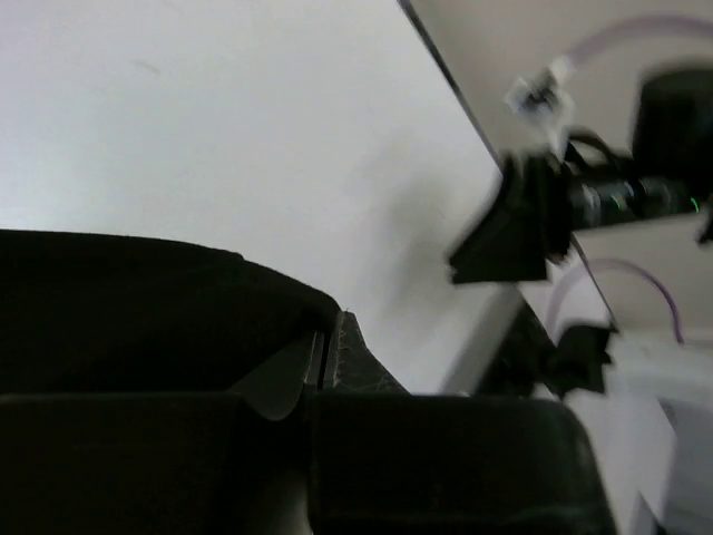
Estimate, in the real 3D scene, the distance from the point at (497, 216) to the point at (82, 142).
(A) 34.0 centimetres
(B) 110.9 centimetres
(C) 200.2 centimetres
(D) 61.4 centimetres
(A)
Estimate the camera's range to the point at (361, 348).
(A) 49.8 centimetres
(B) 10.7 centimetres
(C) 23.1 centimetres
(B)
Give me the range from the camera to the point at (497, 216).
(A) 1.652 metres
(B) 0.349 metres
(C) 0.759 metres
(B)
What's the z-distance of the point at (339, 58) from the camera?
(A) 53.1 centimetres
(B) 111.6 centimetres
(A)
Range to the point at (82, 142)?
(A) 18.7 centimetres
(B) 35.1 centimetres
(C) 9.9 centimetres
(B)
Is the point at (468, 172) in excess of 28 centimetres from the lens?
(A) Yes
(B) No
(A)
